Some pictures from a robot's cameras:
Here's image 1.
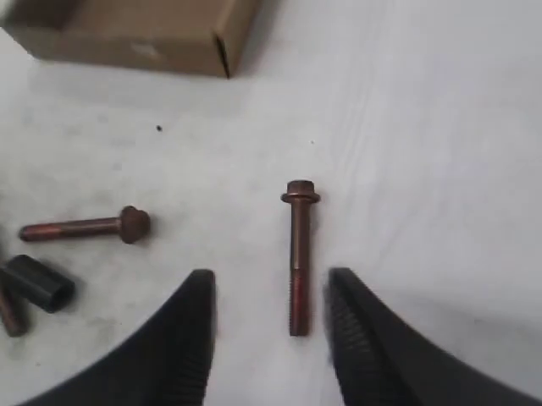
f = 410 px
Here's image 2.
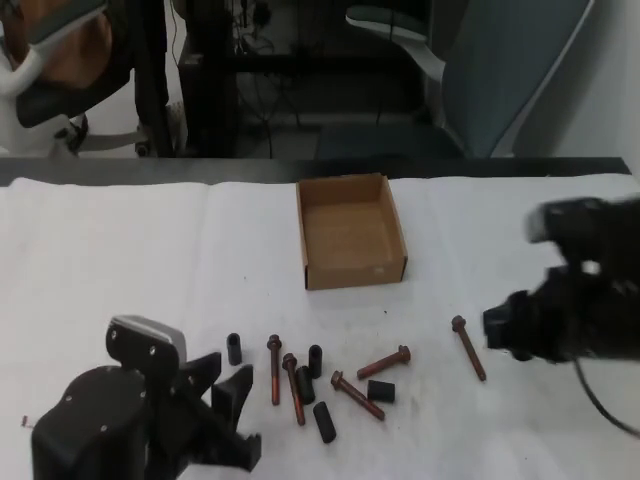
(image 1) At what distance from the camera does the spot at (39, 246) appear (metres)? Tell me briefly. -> I'd say 0.236 metres.
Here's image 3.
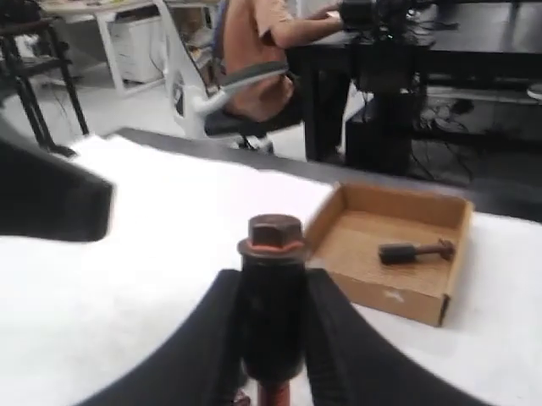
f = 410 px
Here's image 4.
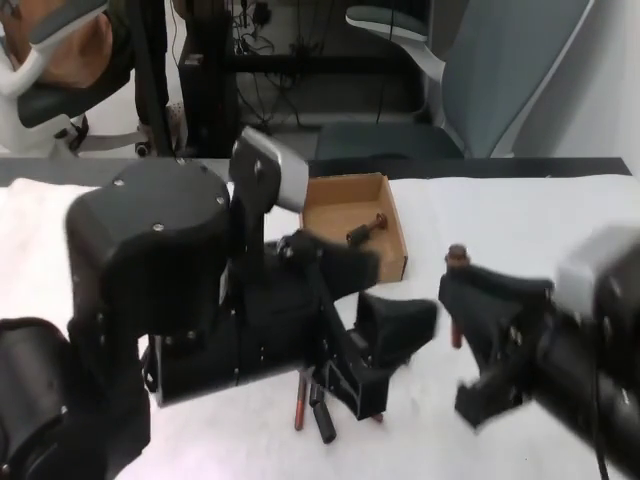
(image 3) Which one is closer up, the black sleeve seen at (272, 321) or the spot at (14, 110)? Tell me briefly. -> The black sleeve seen at (272, 321) is nearer the lens.
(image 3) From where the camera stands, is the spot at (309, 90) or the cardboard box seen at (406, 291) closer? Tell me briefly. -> The cardboard box seen at (406, 291) is nearer the lens.
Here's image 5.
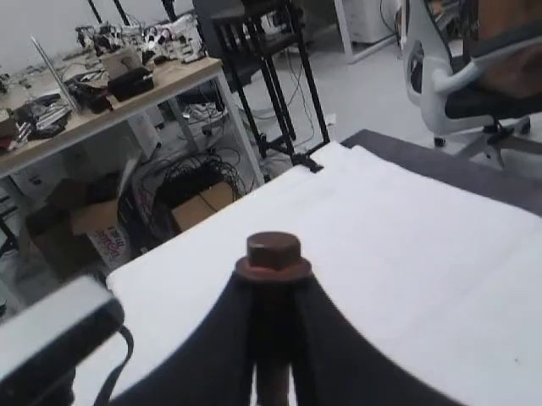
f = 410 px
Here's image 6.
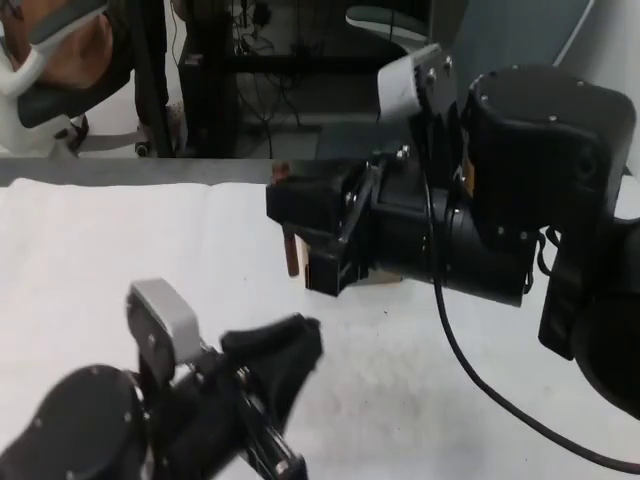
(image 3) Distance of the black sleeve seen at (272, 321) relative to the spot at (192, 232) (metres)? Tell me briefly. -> Roughly 0.435 metres.
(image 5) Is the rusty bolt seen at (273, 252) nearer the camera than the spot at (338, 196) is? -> yes
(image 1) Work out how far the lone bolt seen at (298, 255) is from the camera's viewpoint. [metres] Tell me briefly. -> 0.210 metres, roughly.
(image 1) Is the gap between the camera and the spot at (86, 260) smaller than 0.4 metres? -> yes
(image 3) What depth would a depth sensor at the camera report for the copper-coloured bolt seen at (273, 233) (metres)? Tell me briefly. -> 0.116 metres.
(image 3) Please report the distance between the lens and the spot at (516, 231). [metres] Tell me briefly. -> The spot at (516, 231) sits about 0.480 metres away.
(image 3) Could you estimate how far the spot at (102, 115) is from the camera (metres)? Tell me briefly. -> That's 2.989 metres.
